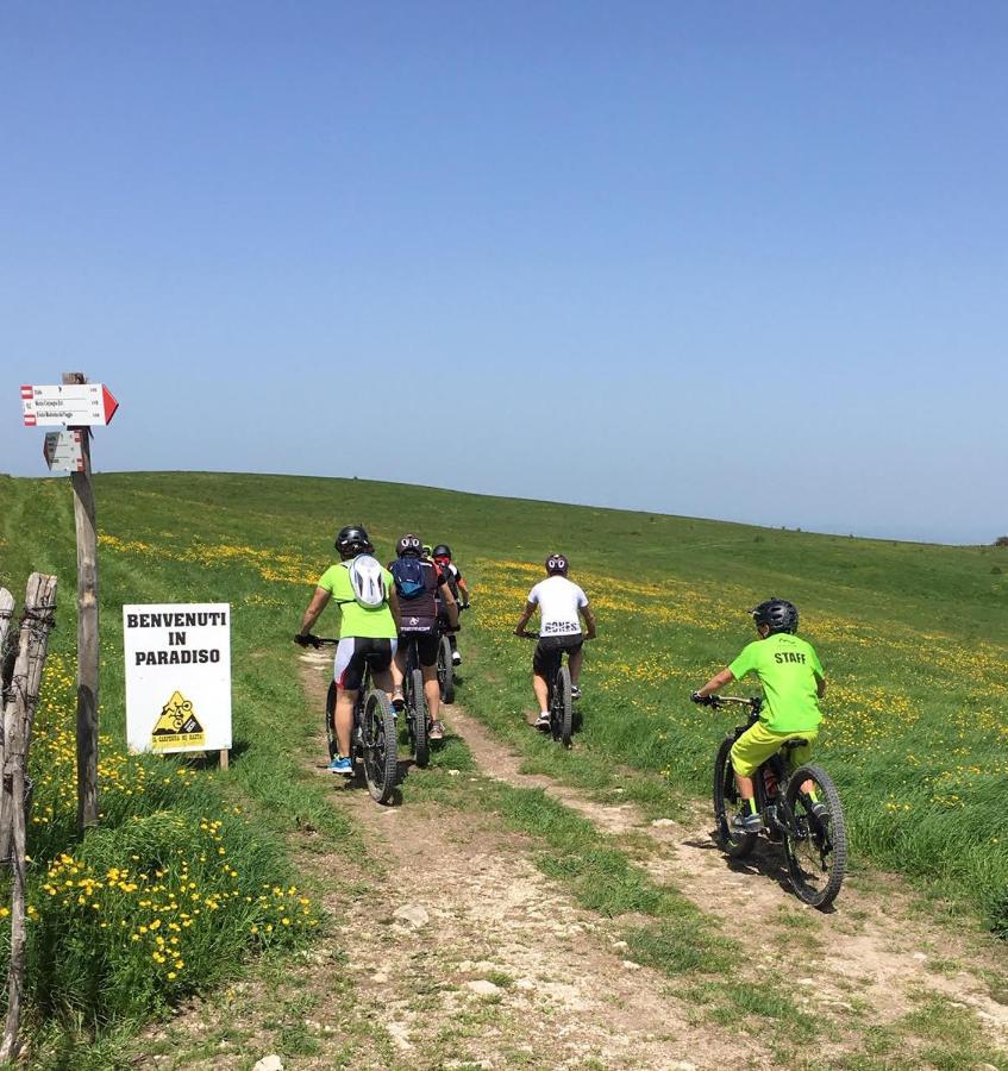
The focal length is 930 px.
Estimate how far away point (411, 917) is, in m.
6.74
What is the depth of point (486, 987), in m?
5.61
